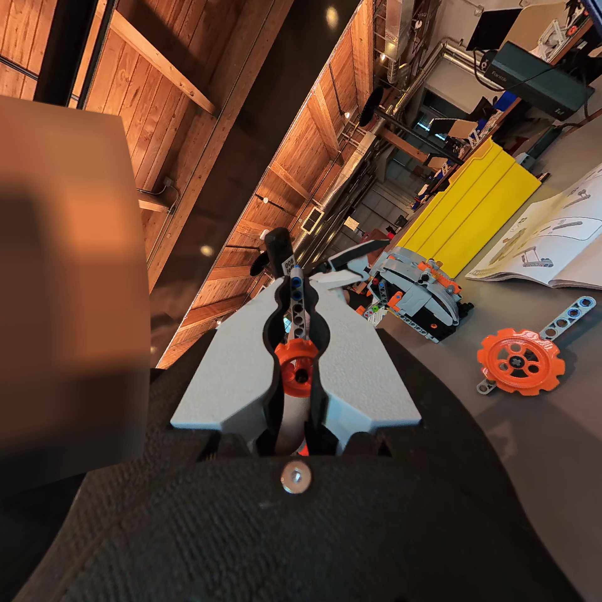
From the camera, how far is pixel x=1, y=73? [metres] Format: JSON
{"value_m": 1.629}
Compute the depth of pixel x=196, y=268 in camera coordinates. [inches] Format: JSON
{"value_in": 132.6}
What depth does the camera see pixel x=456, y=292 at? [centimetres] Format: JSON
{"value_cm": 29.6}
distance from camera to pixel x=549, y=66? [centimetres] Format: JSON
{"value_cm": 46.0}
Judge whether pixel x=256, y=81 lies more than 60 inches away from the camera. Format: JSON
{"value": true}
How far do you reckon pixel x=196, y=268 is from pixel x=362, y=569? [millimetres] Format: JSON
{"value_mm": 3641}
